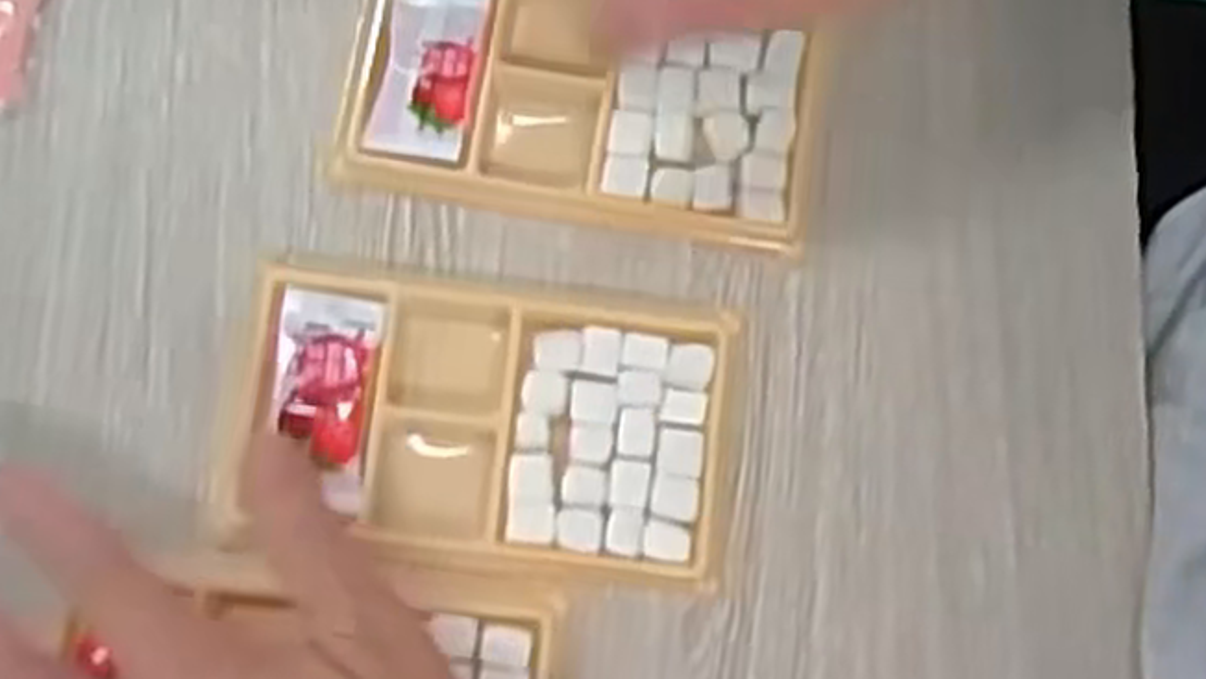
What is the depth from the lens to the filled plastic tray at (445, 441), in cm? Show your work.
Opposite edges: (233, 394), (734, 448)
True span across the line of sight: about 13.7 cm
Span in pixels = sqrt((734 - 233)^2 + (448 - 394)^2) = 504 px
Focal length: about 1460 px
Depth = focal length * true span / span in pixels = 1460 * 13.7 / 504 = 39.7 cm
